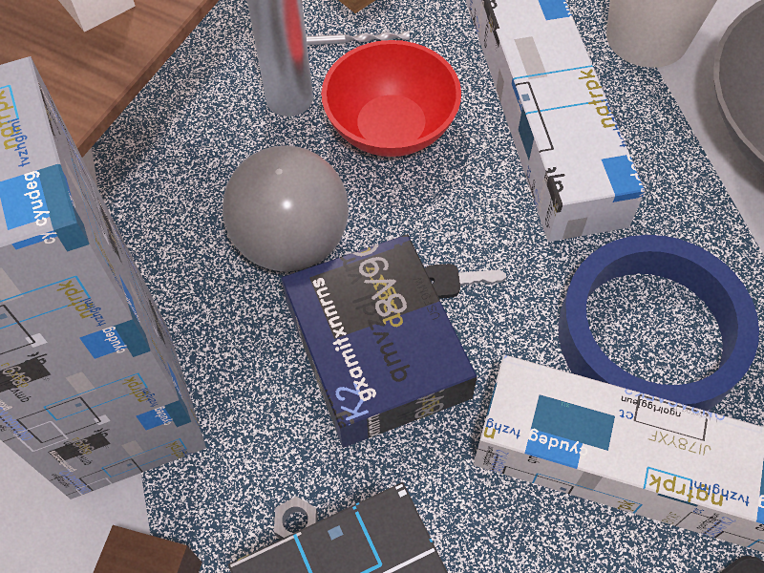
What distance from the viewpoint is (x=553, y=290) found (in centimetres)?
48.3

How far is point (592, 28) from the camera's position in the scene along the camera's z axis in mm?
577

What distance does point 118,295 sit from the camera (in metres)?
0.300

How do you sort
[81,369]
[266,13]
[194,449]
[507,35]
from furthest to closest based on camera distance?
1. [507,35]
2. [266,13]
3. [194,449]
4. [81,369]

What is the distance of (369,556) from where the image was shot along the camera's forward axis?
0.986ft

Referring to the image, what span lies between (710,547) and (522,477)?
0.303 feet

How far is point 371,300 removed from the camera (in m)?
0.447

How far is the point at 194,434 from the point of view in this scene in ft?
1.381

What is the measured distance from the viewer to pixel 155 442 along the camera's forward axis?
0.412 m

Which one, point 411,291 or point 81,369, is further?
point 411,291

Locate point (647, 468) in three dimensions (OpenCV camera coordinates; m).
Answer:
(0.118, 0.081, 0.395)

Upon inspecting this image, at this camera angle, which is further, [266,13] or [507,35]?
[507,35]

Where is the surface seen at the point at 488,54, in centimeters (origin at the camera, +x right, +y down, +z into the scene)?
(6.7, -14.5, 55.5)

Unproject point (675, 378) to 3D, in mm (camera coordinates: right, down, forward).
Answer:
(152, 48, 457)

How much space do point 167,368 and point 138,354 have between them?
0.047 meters

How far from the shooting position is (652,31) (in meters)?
0.529

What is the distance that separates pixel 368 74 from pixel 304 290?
0.163 metres

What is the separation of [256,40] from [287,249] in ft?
0.433

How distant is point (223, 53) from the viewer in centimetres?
56.9

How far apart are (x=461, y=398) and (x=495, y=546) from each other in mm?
73

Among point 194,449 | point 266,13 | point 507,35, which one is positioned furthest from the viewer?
point 507,35

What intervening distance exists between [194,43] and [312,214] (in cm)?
19.9
